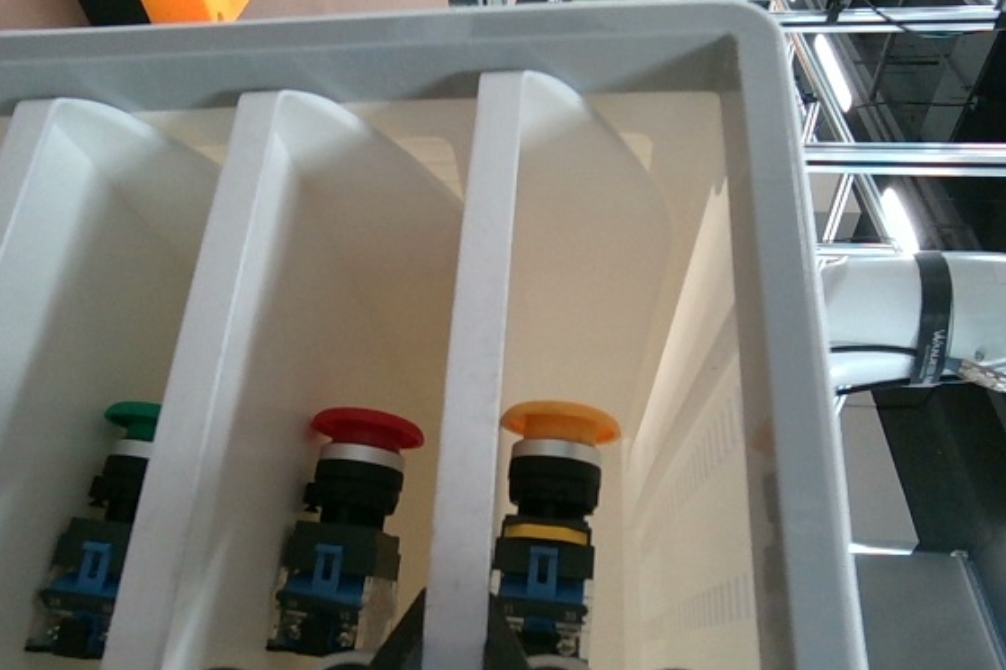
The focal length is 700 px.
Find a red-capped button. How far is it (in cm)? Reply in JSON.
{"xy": [368, 429], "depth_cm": 22.9}
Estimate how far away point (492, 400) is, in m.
0.15
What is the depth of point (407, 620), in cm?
14.2
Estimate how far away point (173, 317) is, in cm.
25.9
